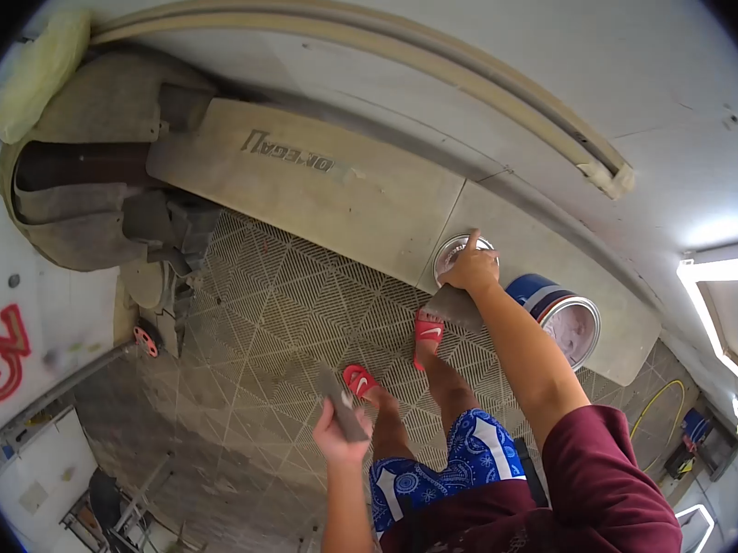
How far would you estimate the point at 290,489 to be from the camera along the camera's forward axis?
1.489 meters

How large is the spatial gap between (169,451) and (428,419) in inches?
92.76

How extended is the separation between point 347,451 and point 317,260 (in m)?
0.797

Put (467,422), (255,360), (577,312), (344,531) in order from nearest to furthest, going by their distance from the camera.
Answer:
(344,531) < (577,312) < (467,422) < (255,360)

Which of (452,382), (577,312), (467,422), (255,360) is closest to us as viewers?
(577,312)

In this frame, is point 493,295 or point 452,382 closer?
point 493,295

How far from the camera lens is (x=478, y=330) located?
46.6cm

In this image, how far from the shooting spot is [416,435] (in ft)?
3.962

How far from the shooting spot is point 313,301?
1141 mm

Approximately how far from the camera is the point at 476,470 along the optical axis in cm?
42.6

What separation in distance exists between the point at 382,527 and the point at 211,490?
2448 millimetres

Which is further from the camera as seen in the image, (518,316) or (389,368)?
(389,368)

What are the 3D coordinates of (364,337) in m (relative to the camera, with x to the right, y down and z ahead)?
(-0.019, 0.247, 1.134)

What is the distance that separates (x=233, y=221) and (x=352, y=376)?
0.843m

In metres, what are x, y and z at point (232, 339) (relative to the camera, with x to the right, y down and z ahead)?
(-0.665, 0.303, 1.242)

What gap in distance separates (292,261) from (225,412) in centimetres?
106.7

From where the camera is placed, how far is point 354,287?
110.2cm

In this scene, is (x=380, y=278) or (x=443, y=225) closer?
(x=443, y=225)

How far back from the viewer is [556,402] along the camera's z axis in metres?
0.243

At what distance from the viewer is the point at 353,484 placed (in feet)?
1.202

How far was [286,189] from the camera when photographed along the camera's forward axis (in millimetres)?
610

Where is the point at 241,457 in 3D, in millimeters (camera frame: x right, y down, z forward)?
(-874, 1218, 1488)

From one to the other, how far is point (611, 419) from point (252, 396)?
4.902ft
